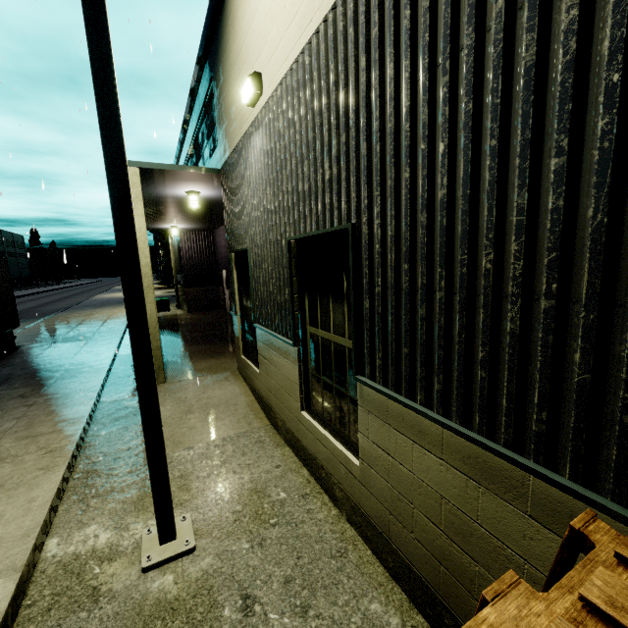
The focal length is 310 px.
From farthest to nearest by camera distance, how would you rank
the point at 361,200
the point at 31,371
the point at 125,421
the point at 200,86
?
the point at 31,371 → the point at 200,86 → the point at 125,421 → the point at 361,200

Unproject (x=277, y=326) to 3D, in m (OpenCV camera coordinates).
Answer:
(-0.61, 0.20, 5.18)

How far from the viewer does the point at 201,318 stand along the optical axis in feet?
55.6

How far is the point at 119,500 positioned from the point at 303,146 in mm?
5192

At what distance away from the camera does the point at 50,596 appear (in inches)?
120

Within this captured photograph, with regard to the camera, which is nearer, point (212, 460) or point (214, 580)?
point (214, 580)

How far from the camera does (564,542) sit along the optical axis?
143 cm

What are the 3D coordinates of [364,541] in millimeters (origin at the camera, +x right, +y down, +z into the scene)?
(556, 2501, 3457)

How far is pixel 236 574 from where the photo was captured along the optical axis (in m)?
3.18

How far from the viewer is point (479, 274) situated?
189cm

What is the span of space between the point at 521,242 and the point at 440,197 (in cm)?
63

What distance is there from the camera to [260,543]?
352 cm

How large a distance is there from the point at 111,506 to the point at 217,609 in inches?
88.2

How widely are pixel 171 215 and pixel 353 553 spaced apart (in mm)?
13304

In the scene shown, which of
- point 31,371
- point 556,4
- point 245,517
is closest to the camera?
point 556,4

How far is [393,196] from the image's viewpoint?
2.45m

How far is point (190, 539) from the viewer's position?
11.5 feet

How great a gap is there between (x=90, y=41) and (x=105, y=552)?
5.05 meters

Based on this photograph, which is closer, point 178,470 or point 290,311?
point 290,311

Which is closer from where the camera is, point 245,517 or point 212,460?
point 245,517

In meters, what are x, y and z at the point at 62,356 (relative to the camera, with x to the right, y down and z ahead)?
(-8.86, 1.50, 11.05)

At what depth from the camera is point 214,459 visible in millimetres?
5086

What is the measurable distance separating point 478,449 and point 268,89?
4.95 m
